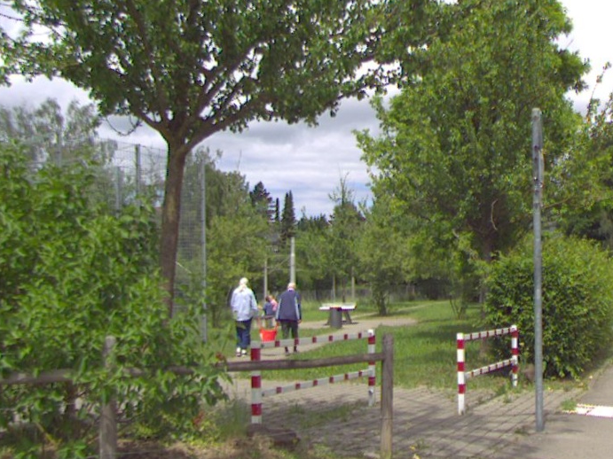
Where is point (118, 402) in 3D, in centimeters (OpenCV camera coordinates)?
(-111, 100, 530)

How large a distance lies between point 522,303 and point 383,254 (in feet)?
106

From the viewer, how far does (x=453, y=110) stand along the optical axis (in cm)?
1555

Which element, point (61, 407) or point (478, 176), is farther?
point (478, 176)

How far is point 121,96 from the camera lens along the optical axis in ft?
23.8

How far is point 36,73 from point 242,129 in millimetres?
2388

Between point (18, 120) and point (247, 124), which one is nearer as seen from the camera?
point (247, 124)

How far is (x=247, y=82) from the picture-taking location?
21.8 feet

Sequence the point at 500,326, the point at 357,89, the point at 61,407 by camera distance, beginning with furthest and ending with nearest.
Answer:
the point at 500,326 > the point at 357,89 > the point at 61,407

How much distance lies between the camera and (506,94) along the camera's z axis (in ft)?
50.9

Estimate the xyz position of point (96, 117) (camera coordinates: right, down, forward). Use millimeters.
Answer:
(-2063, -1064, 9019)

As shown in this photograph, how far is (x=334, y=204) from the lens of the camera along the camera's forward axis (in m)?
52.1

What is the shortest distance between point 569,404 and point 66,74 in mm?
6696

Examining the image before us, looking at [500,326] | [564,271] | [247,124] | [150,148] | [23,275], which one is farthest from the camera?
[150,148]

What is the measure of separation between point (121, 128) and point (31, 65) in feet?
6.09

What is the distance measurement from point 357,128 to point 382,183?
3.16 ft

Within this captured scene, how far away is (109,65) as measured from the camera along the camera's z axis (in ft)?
25.3

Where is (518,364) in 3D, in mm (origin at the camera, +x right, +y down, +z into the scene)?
(3073, 1876, 12459)

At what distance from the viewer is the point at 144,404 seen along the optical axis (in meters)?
5.40

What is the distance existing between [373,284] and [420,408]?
34.1 m

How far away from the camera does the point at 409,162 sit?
47.8ft

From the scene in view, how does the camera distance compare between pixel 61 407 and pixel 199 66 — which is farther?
pixel 199 66

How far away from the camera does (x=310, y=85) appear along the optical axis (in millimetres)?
6308
